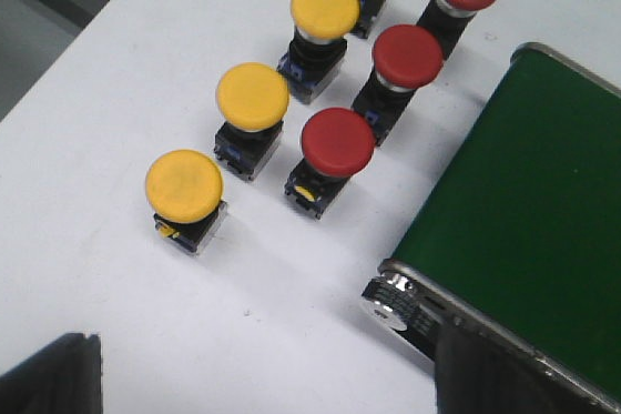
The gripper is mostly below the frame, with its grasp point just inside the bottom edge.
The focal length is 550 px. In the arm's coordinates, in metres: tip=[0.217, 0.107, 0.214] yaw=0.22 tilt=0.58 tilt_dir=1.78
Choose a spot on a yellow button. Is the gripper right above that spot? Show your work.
Yellow button: at (184, 180)
Going straight down, the gripper lands at: (255, 379)
Gap right in the picture ≈ -0.040 m
Gap up in the picture ≈ 0.097 m
Picture right, in the arm's axes = (cos(yaw), sin(yaw)) = (cos(0.22), sin(0.22)) = (0.976, 0.218)
Picture up, in the arm's axes = (-sin(yaw), cos(yaw)) = (-0.218, 0.976)
Move = gap right × picture right + gap up × picture up = -0.040 × (0.976, 0.218) + 0.097 × (-0.218, 0.976) = (-0.060, 0.086) m
Target = tip + move = (0.217, 0.107) + (-0.060, 0.086) = (0.157, 0.193) m
Length of the move = √((-0.060)² + 0.086²) = 0.105 m
Lined up (within 0.02 m)? 0.105 ≥ 0.02, so no
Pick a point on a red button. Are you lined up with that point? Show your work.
Red button: at (337, 138)
Going straight down, the gripper lands at: (255, 379)
Gap right in the picture ≈ 0.038 m
Gap up in the picture ≈ 0.124 m
Picture right, in the arm's axes = (cos(yaw), sin(yaw)) = (cos(0.22), sin(0.22)) = (0.976, 0.218)
Picture up, in the arm's axes = (-sin(yaw), cos(yaw)) = (-0.218, 0.976)
Move = gap right × picture right + gap up × picture up = 0.038 × (0.976, 0.218) + 0.124 × (-0.218, 0.976) = (0.010, 0.129) m
Target = tip + move = (0.217, 0.107) + (0.010, 0.129) = (0.227, 0.236) m
Length of the move = √(0.010² + 0.129²) = 0.129 m
Lined up (within 0.02 m)? 0.129 ≥ 0.02, so no
